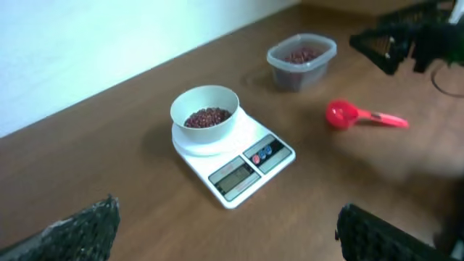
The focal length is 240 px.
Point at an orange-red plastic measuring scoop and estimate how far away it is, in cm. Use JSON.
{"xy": [354, 115], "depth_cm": 44.3}
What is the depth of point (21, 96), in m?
0.532
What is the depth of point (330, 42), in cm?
56.0
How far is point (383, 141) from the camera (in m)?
0.425
